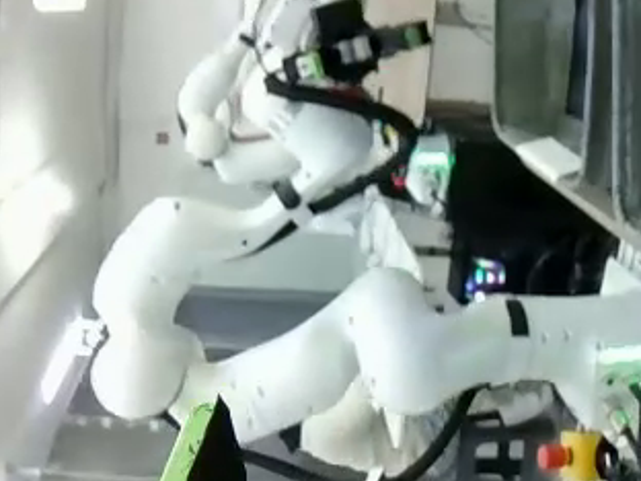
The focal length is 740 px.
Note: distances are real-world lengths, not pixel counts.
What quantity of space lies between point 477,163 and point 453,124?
0.172m

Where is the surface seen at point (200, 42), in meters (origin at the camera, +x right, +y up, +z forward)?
(-0.966, 1.547, 5.735)

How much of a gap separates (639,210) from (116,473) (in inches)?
140.41

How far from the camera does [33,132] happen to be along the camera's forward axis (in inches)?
154.16

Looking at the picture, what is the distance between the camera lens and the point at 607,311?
91.1 cm

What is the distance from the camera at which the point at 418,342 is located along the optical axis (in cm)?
86.2

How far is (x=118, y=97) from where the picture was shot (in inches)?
226.96

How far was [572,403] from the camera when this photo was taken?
3.085 ft

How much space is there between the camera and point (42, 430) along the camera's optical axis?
384.5 cm

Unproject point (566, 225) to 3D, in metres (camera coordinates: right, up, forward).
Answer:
(0.746, 0.047, 2.205)

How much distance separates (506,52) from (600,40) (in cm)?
28.2

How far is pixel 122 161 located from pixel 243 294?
146.0 centimetres

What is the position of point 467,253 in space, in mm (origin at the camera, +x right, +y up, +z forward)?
(549, -51, 2783)

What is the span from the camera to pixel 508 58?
90.2cm

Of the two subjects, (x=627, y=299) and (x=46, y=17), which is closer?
(x=627, y=299)

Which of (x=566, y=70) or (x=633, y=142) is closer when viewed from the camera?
(x=633, y=142)

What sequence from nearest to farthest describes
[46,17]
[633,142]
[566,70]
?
[633,142], [566,70], [46,17]

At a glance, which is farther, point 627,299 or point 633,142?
point 627,299

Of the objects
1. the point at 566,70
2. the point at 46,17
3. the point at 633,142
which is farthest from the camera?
the point at 46,17

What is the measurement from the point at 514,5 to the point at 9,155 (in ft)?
10.626

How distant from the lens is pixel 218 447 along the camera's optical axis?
0.420 feet

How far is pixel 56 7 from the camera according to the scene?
13.682 feet

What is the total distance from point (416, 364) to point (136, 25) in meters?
5.411
